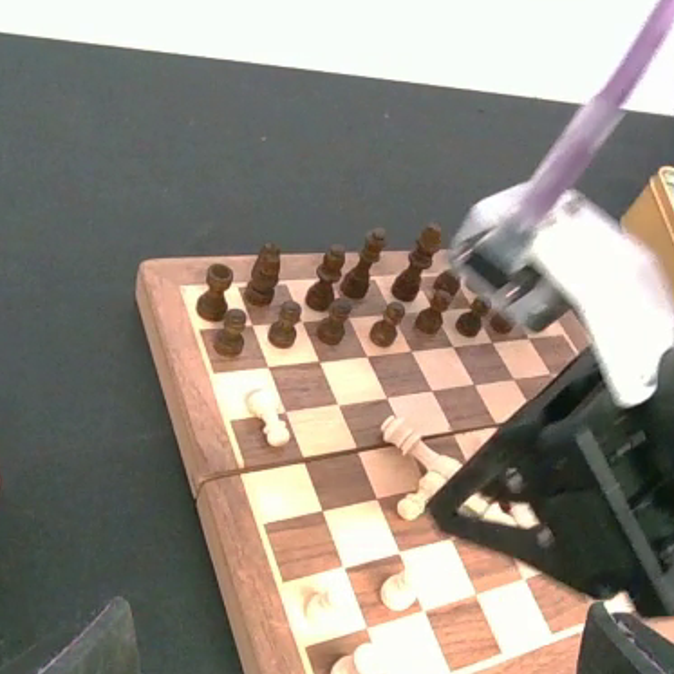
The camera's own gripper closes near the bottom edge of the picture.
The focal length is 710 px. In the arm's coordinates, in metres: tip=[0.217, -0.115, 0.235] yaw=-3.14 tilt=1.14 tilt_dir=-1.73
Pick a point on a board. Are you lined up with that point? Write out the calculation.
Board: at (485, 651)
Spot straight below the gripper: below the image
Offset right in the image: about 0.130 m
Offset up in the image: about 0.082 m
Image right, in the arm's axes = (cos(yaw), sin(yaw)) = (cos(-3.14), sin(-3.14)) = (-1.000, -0.002)
Image up, in the arm's axes = (-sin(yaw), cos(yaw)) = (0.002, -1.000)
Move = offset right * image right + offset up * image up = 0.130 * (-1.000, -0.002) + 0.082 * (0.002, -1.000) = (-0.130, -0.082) m
Goal = tip + move = (0.217, -0.115) + (-0.130, -0.082) = (0.087, -0.197) m
Distance to move = sqrt((-0.130)^2 + (-0.082)^2) = 0.154 m
Lined up (within 0.02 m)? 0.154 >= 0.02, so no
